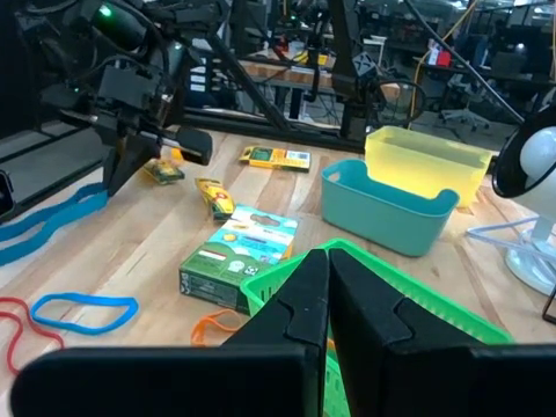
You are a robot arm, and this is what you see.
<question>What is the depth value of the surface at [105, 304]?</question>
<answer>Maybe 31.3cm.</answer>
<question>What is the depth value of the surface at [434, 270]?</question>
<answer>Maybe 40.0cm.</answer>
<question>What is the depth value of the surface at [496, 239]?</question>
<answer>Maybe 47.2cm.</answer>
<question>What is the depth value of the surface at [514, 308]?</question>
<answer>Maybe 35.3cm.</answer>
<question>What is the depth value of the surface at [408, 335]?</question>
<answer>Maybe 6.0cm.</answer>
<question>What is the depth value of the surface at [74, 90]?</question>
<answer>Maybe 42.9cm.</answer>
